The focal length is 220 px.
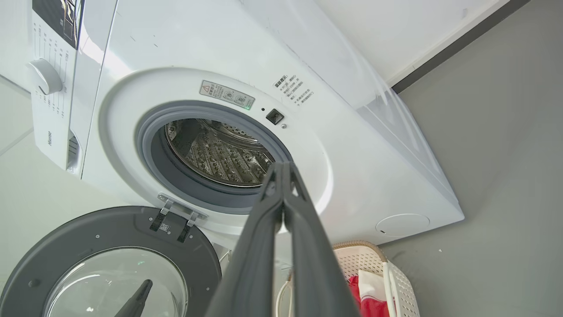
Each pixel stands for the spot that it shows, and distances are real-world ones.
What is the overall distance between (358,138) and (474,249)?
1.210 ft

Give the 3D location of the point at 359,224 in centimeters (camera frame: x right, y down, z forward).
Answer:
(18.7, 16.3, 50.2)

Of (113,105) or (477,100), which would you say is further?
(477,100)

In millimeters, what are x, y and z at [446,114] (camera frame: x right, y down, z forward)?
(518, -126, 653)

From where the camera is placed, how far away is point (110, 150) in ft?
1.50

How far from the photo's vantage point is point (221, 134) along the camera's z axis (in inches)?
35.61

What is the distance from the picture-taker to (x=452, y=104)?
655 millimetres

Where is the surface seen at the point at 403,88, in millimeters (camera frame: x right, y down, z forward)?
(504, -272, 868)

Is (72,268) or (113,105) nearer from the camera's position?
(113,105)

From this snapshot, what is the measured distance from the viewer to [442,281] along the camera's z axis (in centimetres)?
43.8

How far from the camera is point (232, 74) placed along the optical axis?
0.28m

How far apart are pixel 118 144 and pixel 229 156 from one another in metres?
0.43

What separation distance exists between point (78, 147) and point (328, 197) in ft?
1.79

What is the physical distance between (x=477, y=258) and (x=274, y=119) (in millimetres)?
491

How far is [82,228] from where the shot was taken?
0.46 metres

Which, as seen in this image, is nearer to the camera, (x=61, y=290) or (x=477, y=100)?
(x=61, y=290)

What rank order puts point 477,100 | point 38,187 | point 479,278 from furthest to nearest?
point 38,187, point 477,100, point 479,278

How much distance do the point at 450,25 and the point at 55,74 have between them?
1039 mm

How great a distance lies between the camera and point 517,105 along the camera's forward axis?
0.50 metres

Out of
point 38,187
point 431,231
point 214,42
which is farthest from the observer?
point 38,187

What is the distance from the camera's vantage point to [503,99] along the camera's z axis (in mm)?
536

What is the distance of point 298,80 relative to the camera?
0.917ft

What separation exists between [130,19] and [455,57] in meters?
0.96
